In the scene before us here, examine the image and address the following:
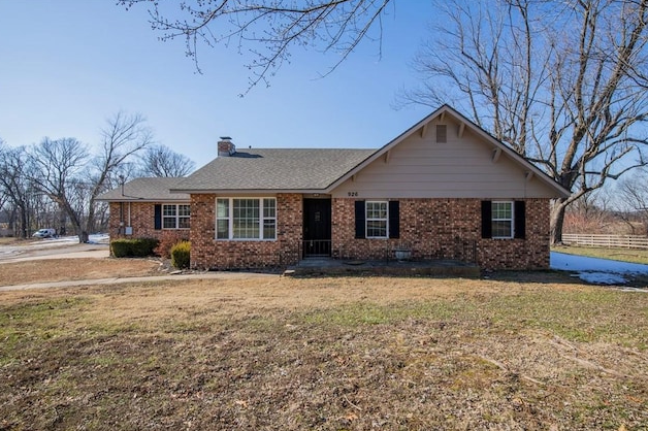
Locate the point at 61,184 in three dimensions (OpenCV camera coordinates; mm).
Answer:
(-32215, -3862, 44156)

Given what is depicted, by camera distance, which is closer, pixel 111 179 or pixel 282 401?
pixel 282 401

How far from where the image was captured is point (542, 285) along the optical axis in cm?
1025

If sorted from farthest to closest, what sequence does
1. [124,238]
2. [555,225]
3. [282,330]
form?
[555,225]
[124,238]
[282,330]

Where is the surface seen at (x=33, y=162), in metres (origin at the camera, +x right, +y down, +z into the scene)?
(-39.21, -7.17, 48.57)

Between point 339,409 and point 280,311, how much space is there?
12.4ft

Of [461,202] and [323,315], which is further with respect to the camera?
[461,202]

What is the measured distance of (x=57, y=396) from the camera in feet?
12.1

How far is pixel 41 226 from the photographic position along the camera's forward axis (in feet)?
223

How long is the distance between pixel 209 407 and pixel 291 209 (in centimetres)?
1022

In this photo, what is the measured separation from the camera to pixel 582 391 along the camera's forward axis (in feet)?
12.1

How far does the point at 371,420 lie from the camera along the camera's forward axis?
3169 millimetres

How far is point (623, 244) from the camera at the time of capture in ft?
92.4

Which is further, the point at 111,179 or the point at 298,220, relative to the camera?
the point at 111,179

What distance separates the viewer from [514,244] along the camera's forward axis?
43.2 feet

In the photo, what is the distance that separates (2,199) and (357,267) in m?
70.5

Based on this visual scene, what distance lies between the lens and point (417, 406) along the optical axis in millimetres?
3383

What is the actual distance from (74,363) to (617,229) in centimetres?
4292

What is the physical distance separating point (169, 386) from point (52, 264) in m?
17.3

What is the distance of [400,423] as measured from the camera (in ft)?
10.2

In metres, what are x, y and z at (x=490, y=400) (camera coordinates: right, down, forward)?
(1.61, 1.79, 3.49)

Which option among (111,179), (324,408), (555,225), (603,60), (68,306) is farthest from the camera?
(111,179)

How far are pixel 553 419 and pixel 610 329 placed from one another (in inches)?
148
